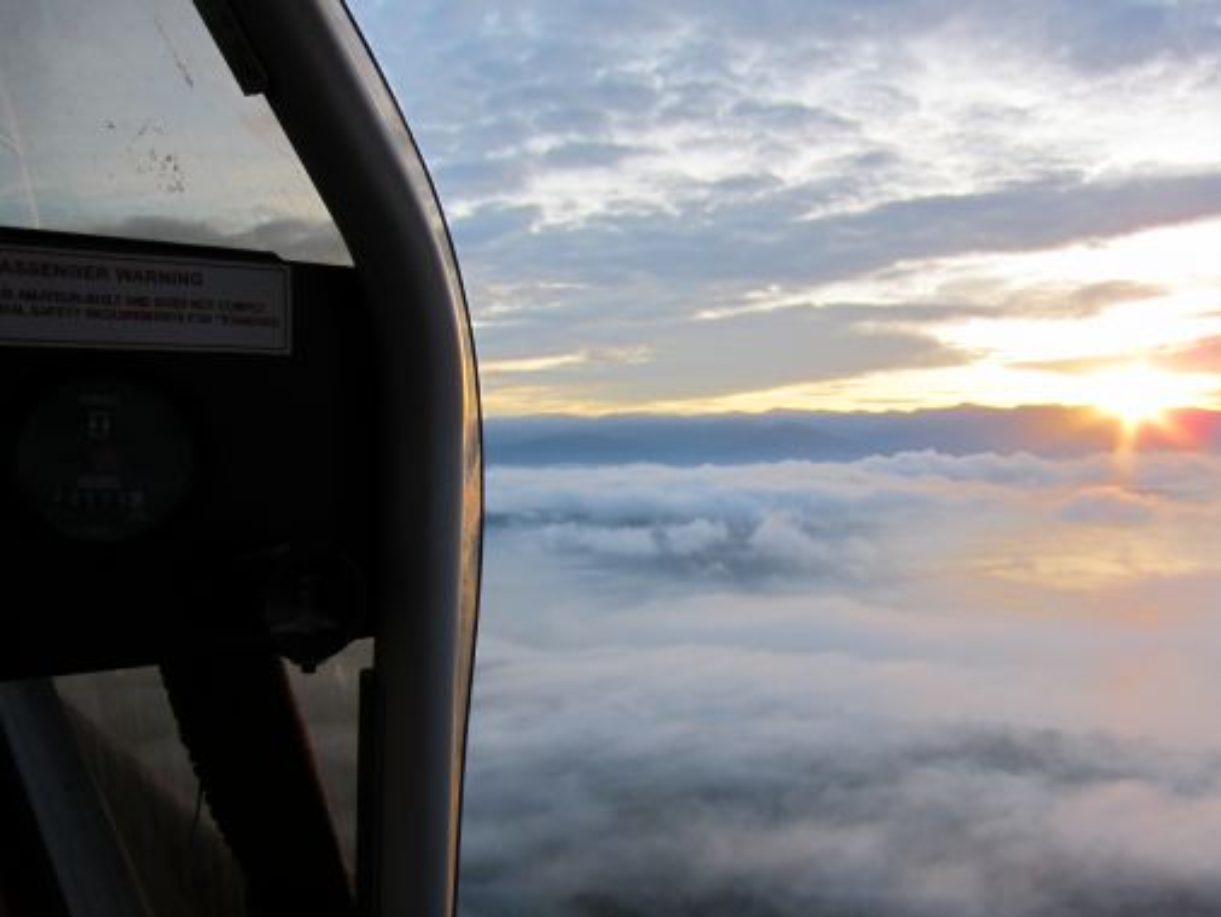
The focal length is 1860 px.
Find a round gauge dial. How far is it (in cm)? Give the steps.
Location: (104, 459)
Endpoints: (18, 450), (191, 469)
Size in the image = √((191 − 18)² + (469 − 450)²) = 174 px
Real size ≈ 7.8 cm
Depth = focal length × real size / size in the image = 1860 × 7.8 / 174 = 83.4 cm
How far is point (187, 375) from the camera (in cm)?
84.3
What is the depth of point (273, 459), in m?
0.86
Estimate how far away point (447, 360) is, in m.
0.86
